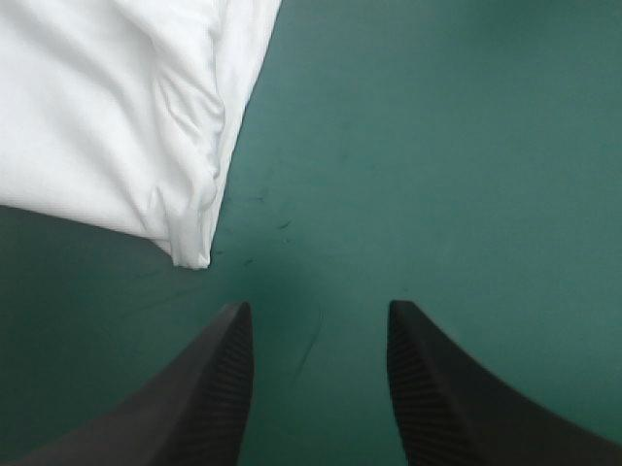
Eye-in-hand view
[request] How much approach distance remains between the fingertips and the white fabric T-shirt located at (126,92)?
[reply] Approximately 203 mm.
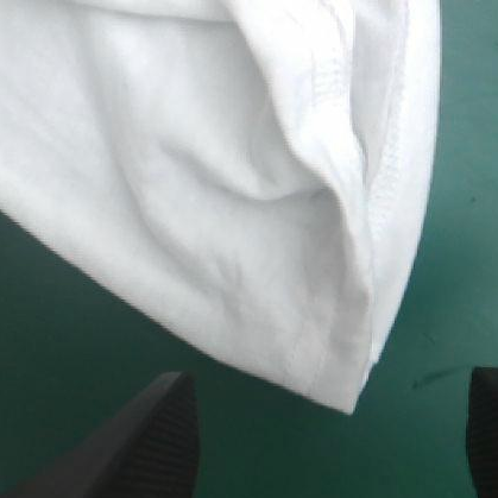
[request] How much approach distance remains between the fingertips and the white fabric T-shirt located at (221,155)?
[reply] Approximately 42 mm.
